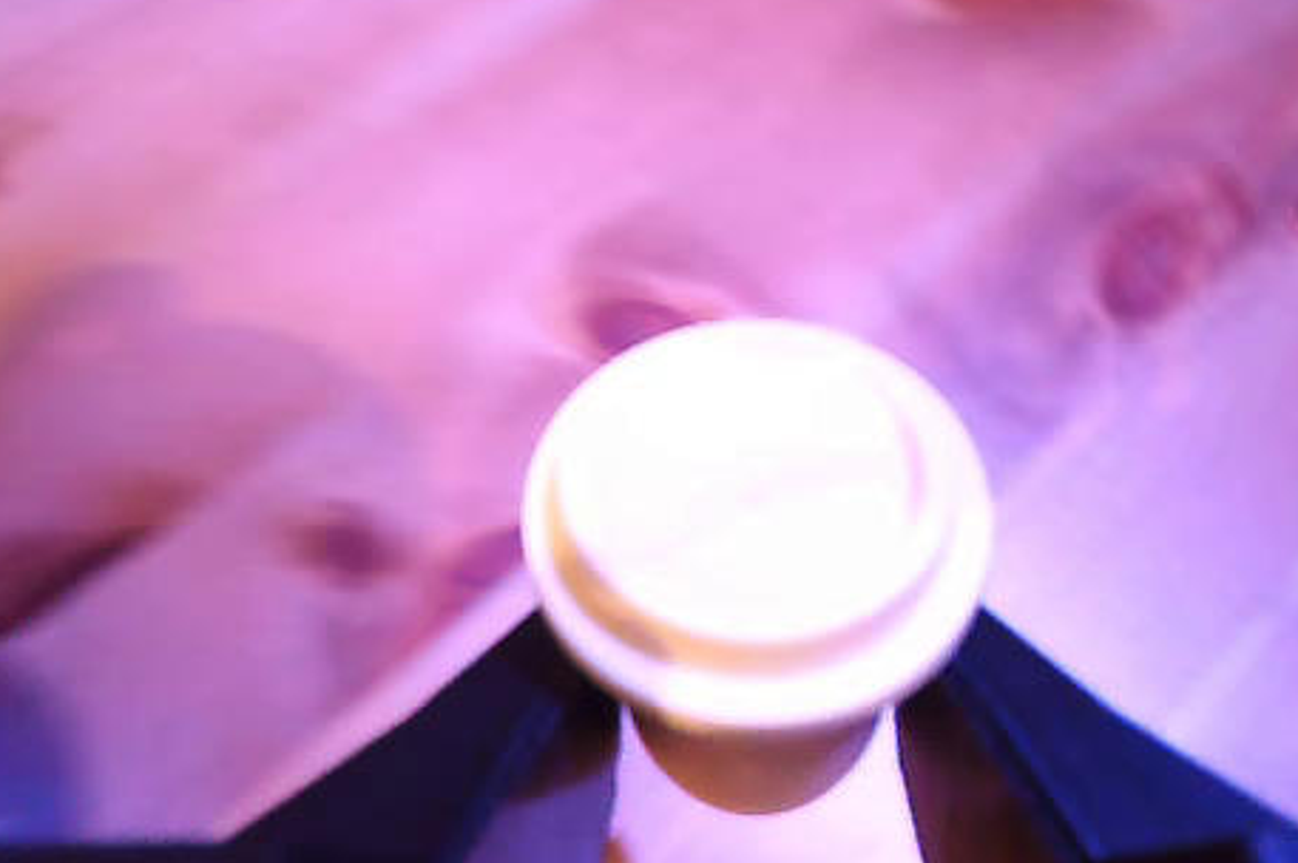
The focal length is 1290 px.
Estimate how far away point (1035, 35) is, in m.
0.293
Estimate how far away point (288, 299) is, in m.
0.246
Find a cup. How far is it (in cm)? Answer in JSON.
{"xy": [756, 512], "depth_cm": 9.0}
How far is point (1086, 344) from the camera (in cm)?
25.5
